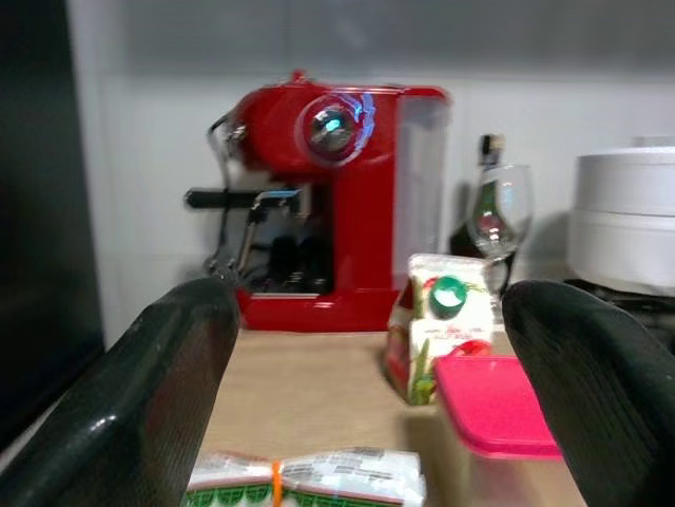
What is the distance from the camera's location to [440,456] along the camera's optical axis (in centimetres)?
23.2

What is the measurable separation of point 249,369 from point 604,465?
34.8 cm

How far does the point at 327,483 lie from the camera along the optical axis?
21.2cm

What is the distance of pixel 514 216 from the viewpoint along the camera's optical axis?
0.58 m

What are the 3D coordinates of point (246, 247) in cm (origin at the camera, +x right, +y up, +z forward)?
(-10.9, 0.7, 48.7)

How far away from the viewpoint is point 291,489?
0.21m

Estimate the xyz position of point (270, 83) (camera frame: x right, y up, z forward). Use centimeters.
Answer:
(-10.7, 25.2, 63.6)

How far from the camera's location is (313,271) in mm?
539

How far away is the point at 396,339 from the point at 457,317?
0.06 meters

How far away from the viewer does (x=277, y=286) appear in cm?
52.2

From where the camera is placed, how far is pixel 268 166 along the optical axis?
0.46 meters

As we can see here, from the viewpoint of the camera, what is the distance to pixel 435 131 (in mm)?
495

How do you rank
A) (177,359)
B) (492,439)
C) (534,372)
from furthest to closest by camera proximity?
(492,439) → (534,372) → (177,359)

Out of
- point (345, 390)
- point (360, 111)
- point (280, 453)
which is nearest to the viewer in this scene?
point (280, 453)

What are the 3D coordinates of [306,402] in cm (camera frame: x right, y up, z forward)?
(-2.7, -11.4, 32.8)

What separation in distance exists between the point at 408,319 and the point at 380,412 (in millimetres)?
74

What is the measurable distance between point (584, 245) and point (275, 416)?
17.75 inches

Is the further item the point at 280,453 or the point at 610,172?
the point at 610,172

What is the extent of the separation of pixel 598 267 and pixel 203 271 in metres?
0.55

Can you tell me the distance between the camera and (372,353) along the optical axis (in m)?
0.43

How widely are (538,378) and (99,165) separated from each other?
69.4 cm

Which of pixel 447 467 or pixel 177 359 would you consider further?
pixel 447 467

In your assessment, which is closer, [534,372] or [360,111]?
[534,372]
